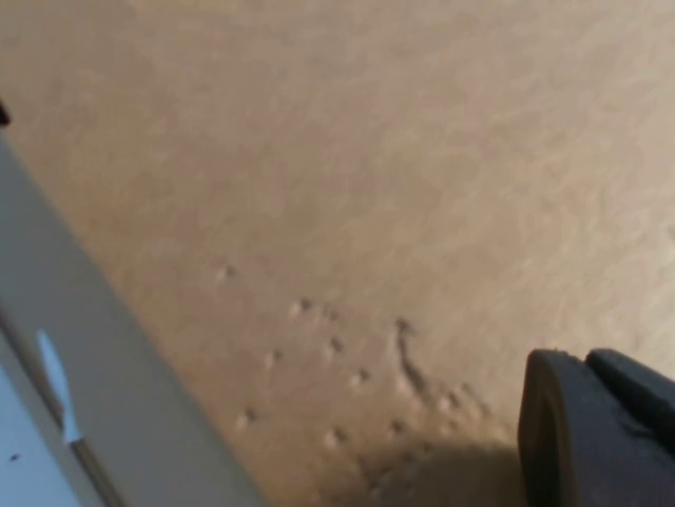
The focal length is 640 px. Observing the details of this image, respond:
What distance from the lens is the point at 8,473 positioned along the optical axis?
0.33m
